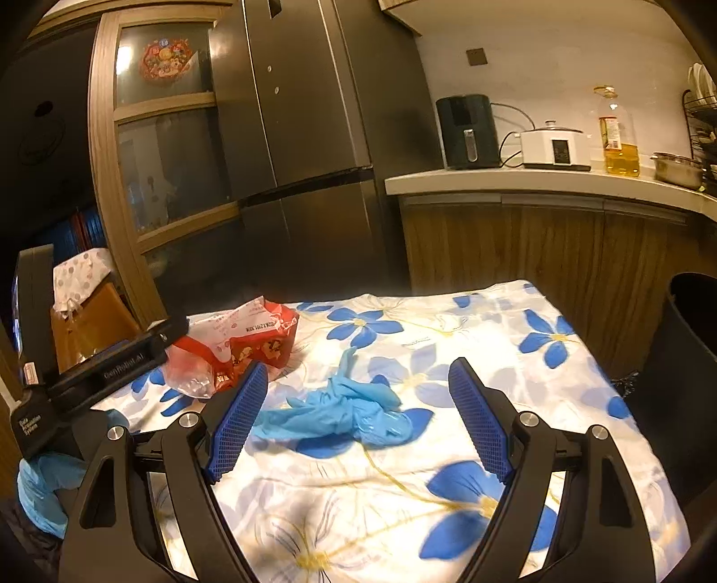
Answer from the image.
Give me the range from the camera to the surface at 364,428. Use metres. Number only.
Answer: 0.178
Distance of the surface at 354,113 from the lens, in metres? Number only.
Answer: 0.660
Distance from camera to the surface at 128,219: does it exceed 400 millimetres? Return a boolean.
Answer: true
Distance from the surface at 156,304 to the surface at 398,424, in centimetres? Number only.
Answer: 116.0
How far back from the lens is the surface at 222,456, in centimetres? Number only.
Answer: 6.3
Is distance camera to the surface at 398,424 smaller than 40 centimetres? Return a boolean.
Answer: true
